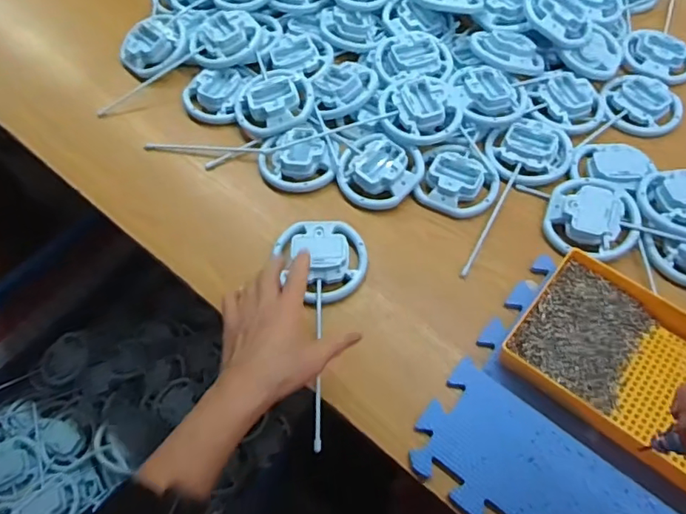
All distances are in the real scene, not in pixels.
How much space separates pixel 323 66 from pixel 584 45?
1.204 ft

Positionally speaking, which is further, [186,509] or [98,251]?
[98,251]

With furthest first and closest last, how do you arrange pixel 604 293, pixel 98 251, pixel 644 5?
1. pixel 98 251
2. pixel 644 5
3. pixel 604 293

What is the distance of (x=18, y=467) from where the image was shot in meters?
0.966

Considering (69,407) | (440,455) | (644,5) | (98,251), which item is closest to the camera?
(440,455)

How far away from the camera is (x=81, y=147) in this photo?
2.338 ft

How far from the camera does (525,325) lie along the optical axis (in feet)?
1.744

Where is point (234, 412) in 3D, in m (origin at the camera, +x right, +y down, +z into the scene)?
(-0.086, 0.123, 0.427)

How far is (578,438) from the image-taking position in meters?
0.505

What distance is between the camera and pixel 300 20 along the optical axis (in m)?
0.810

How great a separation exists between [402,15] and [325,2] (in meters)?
0.120

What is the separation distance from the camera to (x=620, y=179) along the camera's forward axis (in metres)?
0.642

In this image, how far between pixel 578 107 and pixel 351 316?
0.418 metres

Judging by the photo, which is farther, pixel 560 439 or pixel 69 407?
pixel 69 407

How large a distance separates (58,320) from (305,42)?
2.599ft

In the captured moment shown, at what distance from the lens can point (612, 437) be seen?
19.27 inches

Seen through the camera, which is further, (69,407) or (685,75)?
(69,407)

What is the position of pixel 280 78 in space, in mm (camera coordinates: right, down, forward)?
(-84, -237, 715)

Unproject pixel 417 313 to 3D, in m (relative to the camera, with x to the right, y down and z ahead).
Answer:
(0.080, 0.060, 0.579)

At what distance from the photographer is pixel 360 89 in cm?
70.7

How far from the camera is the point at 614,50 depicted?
0.775 metres

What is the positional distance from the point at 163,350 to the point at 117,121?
1.890ft

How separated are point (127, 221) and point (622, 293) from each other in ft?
1.846
